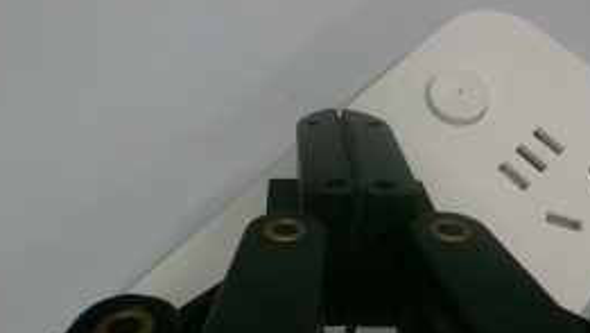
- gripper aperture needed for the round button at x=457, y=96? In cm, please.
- 1.5 centimeters
